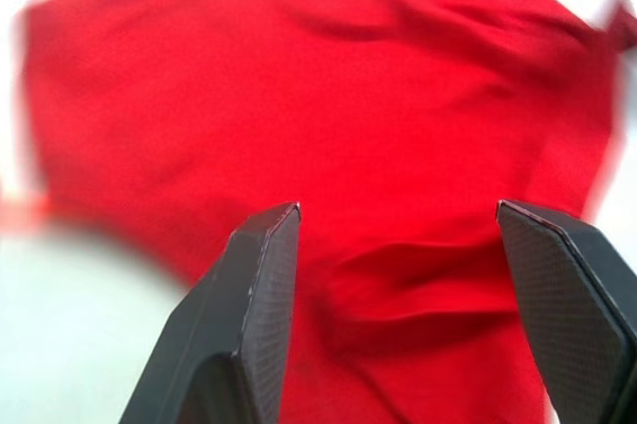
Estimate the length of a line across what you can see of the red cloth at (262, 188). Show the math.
Physical size ≈ 26.0 cm
Opposite edges: (48, 188), (589, 188)
Size in pixels = 589 − 48 = 541 px
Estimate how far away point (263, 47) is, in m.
0.24
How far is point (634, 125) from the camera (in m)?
0.30
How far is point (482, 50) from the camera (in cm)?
28.2
